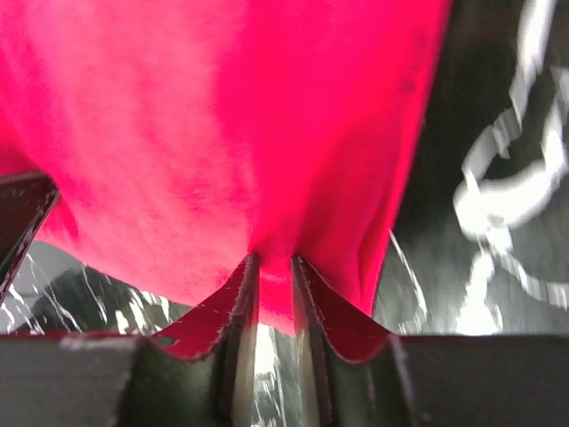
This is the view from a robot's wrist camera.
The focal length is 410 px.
Between the spot at pixel (x=462, y=407) and the spot at pixel (x=107, y=4), the greater distance from the camera belongs to the spot at pixel (x=107, y=4).
Between the spot at pixel (x=399, y=296) and the spot at pixel (x=288, y=373), the greater distance from the camera belongs to the spot at pixel (x=288, y=373).
Between the spot at pixel (x=220, y=384) and the spot at pixel (x=178, y=43), the greater distance from the camera belongs to the spot at pixel (x=178, y=43).
Judging by eye, the spot at pixel (x=327, y=191) is 5.1 inches from the camera.
A straight line from the spot at pixel (x=462, y=407) to the spot at pixel (x=220, y=384) would be 1.6 inches long.
